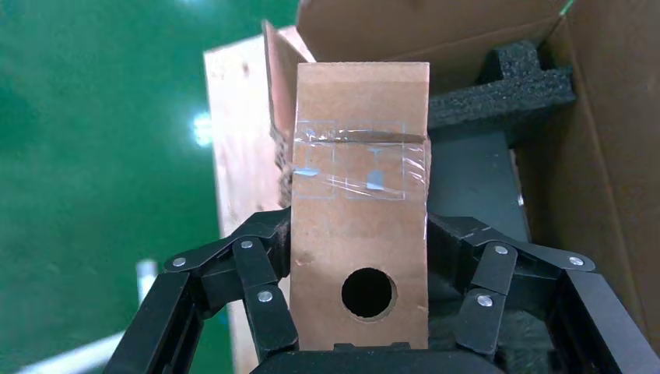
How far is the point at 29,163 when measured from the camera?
562 millimetres

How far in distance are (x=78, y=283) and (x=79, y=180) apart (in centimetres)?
16.1

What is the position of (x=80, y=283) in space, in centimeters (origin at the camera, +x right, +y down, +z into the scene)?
(-38.8, 14.3, 52.0)

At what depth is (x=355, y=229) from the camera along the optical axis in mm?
133

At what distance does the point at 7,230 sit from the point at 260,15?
546mm

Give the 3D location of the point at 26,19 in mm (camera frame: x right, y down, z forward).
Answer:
(-524, -296, 580)

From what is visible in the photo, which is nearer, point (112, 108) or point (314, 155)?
point (314, 155)

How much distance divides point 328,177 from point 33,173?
65.0 cm

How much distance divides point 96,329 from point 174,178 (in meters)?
0.263

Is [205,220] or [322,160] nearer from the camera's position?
[322,160]

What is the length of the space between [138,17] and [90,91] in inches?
5.61

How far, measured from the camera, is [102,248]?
514mm

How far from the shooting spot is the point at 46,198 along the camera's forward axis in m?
0.548

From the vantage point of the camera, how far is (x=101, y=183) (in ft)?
1.722

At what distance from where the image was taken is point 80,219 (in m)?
0.528

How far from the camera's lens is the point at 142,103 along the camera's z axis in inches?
20.45

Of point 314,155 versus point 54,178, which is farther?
point 54,178

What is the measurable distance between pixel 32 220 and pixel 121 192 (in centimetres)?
18.1

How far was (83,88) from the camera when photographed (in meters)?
0.547

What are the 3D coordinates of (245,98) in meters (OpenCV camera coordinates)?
(-0.109, -0.118, 0.431)

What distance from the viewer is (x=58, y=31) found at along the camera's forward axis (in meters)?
0.564
